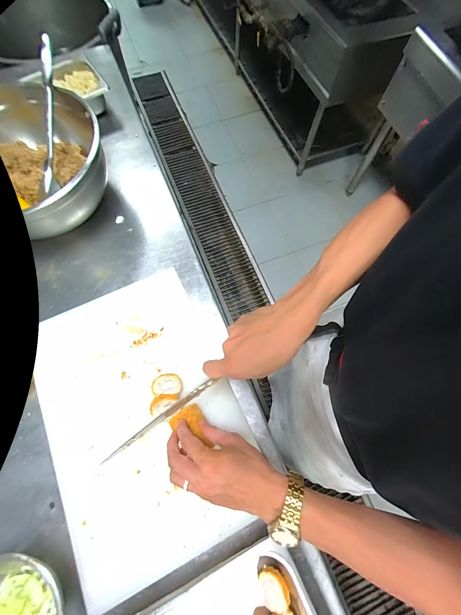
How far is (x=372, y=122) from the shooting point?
1.707 metres

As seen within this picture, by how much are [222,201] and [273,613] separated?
1.830m

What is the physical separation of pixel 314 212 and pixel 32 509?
187.5 centimetres

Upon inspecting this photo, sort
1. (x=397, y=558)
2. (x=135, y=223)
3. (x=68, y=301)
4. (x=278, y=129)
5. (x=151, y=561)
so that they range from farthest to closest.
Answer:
1. (x=278, y=129)
2. (x=135, y=223)
3. (x=68, y=301)
4. (x=151, y=561)
5. (x=397, y=558)

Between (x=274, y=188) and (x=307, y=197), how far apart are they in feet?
0.795

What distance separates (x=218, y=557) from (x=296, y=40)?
2.079 m

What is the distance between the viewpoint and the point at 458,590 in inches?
8.72

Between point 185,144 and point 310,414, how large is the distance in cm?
223.4

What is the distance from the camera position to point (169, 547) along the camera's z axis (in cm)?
37.0

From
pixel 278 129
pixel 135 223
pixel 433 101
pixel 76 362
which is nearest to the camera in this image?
pixel 76 362

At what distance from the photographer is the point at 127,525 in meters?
0.378

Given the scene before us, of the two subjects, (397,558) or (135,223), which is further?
(135,223)

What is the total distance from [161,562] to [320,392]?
347 mm

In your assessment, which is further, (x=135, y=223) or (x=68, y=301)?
(x=135, y=223)

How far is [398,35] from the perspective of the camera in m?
1.119

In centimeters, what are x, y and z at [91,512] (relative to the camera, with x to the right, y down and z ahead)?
(-21.8, 32.1, 38.6)

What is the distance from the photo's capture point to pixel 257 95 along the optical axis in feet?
7.033

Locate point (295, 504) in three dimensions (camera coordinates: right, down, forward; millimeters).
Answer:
(75, 227, 283)

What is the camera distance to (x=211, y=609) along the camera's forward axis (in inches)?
14.59

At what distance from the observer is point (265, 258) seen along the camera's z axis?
1567mm

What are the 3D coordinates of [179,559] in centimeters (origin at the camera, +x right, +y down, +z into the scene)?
(-7.6, 37.5, 36.6)

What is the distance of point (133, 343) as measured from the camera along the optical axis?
0.463m

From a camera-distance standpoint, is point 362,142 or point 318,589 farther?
point 362,142
